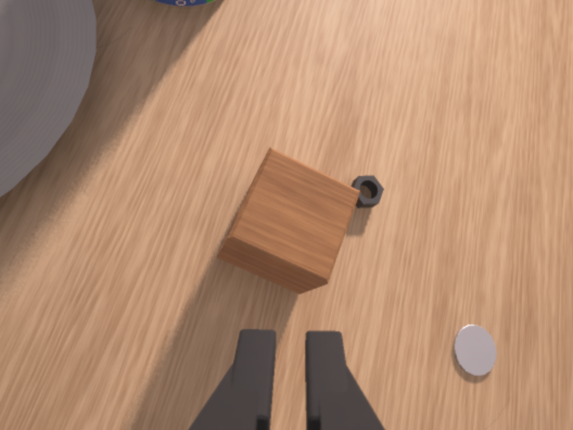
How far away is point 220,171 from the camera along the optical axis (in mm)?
224

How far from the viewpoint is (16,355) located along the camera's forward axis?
0.597 feet

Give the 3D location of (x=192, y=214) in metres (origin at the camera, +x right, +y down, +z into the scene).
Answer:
(-0.046, 0.000, 0.215)

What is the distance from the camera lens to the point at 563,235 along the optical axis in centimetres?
26.9

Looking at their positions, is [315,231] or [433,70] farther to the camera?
[433,70]

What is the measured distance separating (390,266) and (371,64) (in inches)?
5.00

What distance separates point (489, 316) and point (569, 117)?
0.164 metres

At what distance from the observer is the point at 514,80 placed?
0.970ft

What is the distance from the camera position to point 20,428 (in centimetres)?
17.6

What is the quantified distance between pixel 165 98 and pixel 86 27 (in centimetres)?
4.7

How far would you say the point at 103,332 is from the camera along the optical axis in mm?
192

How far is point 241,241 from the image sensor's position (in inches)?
6.75

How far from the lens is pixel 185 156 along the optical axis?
222 mm

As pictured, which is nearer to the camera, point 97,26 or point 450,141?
point 97,26

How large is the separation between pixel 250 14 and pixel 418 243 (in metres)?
0.166

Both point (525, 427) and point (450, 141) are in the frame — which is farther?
point (450, 141)

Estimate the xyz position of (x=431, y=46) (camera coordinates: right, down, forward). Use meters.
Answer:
(0.098, -0.114, 0.285)
